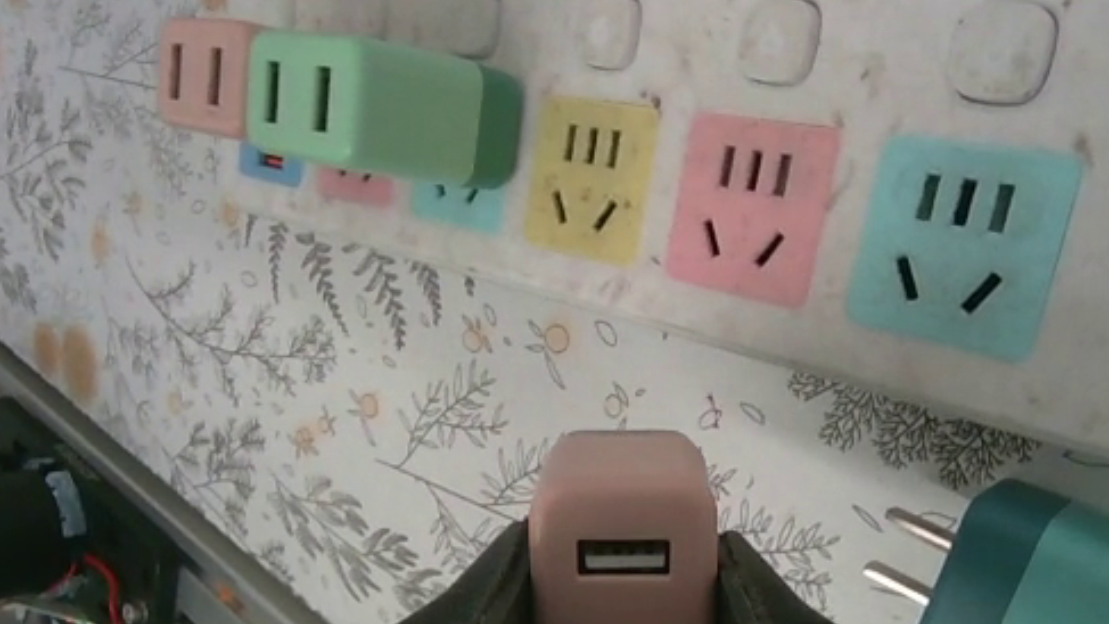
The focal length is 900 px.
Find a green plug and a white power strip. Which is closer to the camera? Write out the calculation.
Green plug: at (342, 101), depth ~ 17.5 cm
White power strip: at (959, 94), depth ~ 14.9 cm
Compare the depths: 14.9 < 17.5
Closer: white power strip
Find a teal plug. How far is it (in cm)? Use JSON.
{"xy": [1055, 597], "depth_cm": 15.2}
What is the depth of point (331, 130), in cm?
17.8
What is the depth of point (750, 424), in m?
0.216
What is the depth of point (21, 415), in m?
0.481
